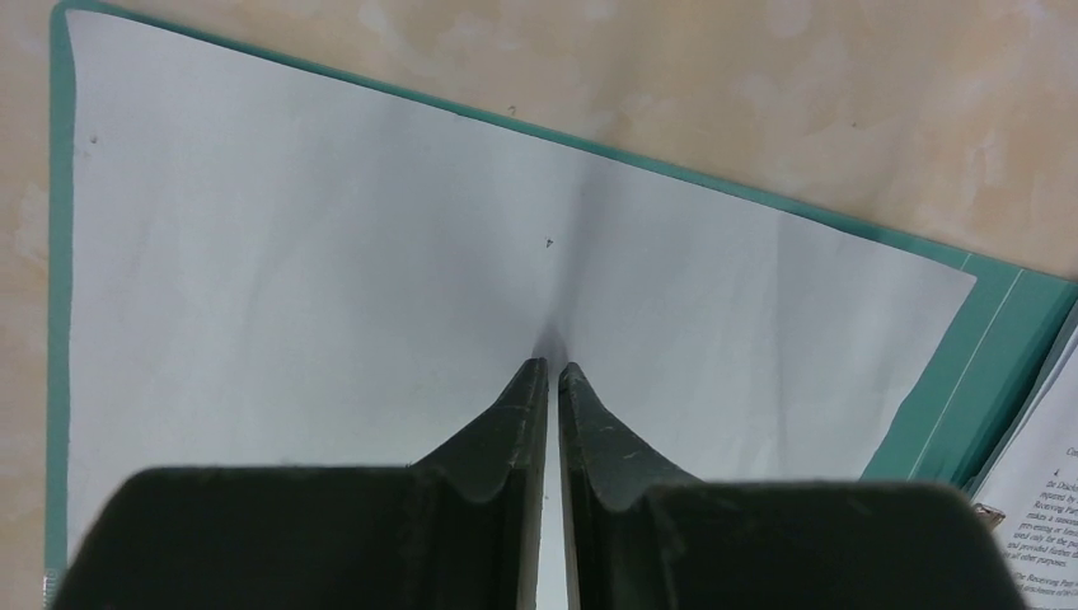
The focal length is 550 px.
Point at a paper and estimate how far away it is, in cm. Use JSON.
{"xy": [342, 247], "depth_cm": 13.3}
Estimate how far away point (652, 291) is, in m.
0.149
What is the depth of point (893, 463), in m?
0.180
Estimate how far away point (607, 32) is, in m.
0.126
